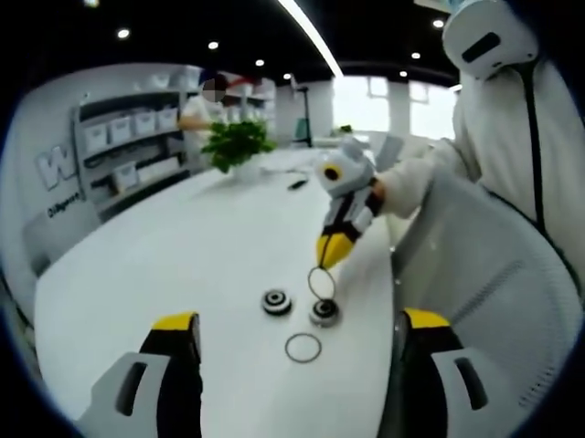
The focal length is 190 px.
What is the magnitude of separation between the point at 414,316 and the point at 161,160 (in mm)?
3170

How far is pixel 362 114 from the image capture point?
4.21m

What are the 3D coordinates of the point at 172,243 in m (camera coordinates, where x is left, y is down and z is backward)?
(0.330, 0.052, -0.440)

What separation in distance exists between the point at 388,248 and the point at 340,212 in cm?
16.5

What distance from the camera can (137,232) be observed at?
51.1 cm

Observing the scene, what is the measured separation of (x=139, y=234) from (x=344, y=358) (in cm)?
67.5

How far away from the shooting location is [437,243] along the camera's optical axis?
242 millimetres

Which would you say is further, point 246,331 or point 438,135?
point 438,135

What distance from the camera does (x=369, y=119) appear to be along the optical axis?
4203mm

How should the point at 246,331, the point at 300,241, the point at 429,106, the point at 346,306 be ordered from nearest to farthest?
the point at 246,331
the point at 346,306
the point at 300,241
the point at 429,106

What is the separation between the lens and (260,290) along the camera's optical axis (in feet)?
0.97

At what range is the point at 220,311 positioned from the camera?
25.6 cm

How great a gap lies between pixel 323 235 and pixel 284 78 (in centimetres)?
553.9

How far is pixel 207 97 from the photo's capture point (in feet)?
4.15

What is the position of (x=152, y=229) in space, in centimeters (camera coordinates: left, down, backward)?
(47.9, 2.0, -51.7)

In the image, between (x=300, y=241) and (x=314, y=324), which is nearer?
(x=314, y=324)

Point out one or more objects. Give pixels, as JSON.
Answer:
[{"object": "loose ring", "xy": [302, 347]}]

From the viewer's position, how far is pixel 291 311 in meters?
0.26
